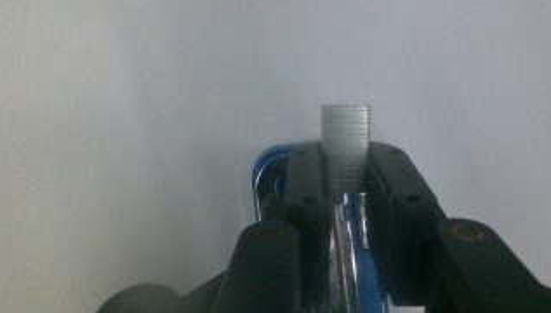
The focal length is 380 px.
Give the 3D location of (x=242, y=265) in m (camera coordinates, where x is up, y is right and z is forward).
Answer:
(-0.018, -0.005, 0.064)

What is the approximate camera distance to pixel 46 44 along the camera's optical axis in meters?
0.190

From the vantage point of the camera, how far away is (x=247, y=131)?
18.1cm

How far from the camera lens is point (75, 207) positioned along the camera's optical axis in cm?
19.0

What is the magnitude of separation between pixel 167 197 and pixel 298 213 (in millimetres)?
123

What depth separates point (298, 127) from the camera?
17.9 cm

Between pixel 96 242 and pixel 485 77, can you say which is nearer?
pixel 485 77

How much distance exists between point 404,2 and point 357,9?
2.2cm

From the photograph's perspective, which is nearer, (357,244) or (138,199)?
(357,244)

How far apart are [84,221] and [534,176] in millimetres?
216

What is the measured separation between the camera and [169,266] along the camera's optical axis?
186 mm

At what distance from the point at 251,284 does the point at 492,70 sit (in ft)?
0.538

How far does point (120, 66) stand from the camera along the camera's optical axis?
0.187 metres

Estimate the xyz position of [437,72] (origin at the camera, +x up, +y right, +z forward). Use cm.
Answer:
(4.0, 7.7, 17.2)

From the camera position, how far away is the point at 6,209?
0.634 feet

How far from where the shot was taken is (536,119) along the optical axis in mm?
167

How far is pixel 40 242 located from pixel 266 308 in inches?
7.01

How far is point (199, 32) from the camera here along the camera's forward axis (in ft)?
0.600

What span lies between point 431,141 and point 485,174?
30mm

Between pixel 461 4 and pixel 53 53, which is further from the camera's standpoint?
pixel 53 53

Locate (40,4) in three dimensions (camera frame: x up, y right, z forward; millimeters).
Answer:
(73, -112, 190)
